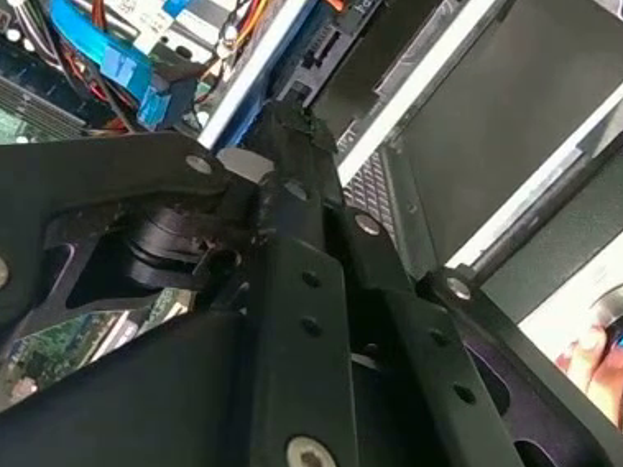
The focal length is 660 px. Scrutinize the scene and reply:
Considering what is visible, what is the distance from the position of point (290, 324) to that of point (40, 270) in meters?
0.030

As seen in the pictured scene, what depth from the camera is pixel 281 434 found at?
0.215 feet

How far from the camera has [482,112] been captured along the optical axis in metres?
0.271

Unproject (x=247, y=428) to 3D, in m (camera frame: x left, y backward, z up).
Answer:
(0.006, -0.066, -0.019)

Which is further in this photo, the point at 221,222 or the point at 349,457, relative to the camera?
the point at 221,222

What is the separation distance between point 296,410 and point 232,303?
0.026m

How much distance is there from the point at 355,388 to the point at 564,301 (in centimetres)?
36.2

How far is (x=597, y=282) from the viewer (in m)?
0.412

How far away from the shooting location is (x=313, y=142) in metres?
0.149

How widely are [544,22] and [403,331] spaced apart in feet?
0.659

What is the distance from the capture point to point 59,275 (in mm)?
92

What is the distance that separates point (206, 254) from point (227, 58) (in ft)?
0.536

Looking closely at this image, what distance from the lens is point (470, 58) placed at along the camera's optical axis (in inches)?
12.26

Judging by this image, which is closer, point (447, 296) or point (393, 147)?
point (447, 296)

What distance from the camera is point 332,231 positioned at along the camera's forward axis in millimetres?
126

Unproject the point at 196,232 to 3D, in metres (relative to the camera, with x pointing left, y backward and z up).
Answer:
(0.019, -0.108, 0.000)

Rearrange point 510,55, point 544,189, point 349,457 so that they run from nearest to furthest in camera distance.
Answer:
point 349,457, point 544,189, point 510,55

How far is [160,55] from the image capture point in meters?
0.310

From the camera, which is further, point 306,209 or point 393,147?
point 393,147

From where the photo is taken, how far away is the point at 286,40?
0.177 metres

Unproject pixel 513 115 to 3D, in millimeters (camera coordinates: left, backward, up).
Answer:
(-73, -244, 43)

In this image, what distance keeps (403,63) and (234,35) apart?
9.7 cm

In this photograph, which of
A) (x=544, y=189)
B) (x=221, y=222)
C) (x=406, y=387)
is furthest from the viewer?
(x=544, y=189)
